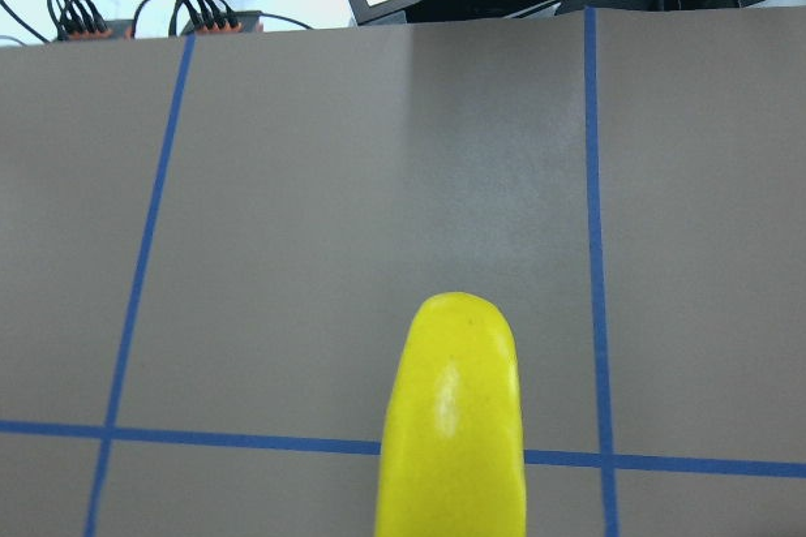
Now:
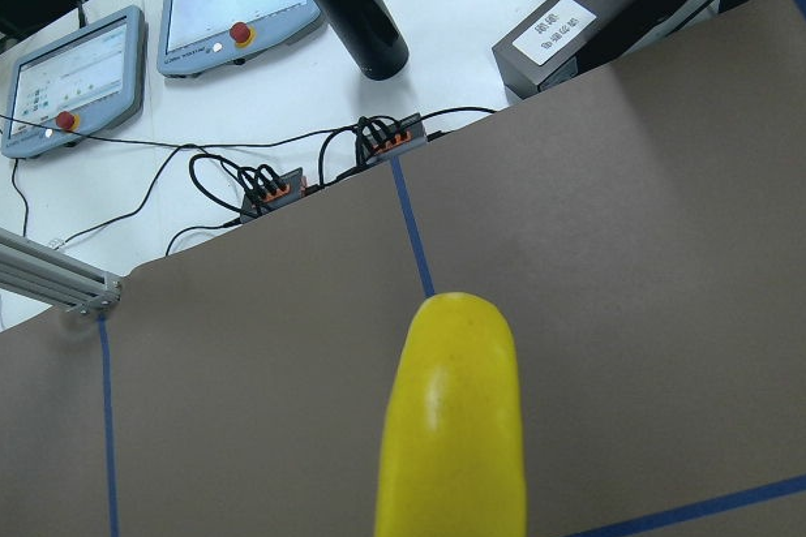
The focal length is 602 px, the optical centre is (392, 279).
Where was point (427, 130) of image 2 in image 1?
[257, 28]
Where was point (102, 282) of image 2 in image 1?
out of view
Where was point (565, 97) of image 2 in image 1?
[362, 39]
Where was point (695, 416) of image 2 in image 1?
[321, 362]
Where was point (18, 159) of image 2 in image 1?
out of view
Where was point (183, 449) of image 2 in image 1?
out of view
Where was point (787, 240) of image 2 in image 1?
[468, 239]
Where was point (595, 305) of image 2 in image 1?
[291, 238]
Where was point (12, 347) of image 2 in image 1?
out of view
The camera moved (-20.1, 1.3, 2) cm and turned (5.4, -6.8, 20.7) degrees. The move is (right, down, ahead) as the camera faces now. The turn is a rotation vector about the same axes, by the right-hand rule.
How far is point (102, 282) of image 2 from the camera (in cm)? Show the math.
Same point in image 1: out of view, so can't triangulate
Depth ≈ 70.6 cm
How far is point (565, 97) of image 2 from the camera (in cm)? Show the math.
Same point in image 1: (362, 39)
Lens distortion: small
Corrected for the turn = (362, 39) rotated by (-5.4, 6.8, -20.7) degrees = (362, 115)
Parallax in x = 362 − 565 = -203 px
Pixels from centre = 362 − 392 = -30 px
Depth = (focal length × move right − pixels from centre × move ahead) / parallax = (602 × (-20.1) − (-30) × 2) / (-203) = (-12100.2 − (-60)) / (-203) = -12040.2 / (-203) = 59.3 cm
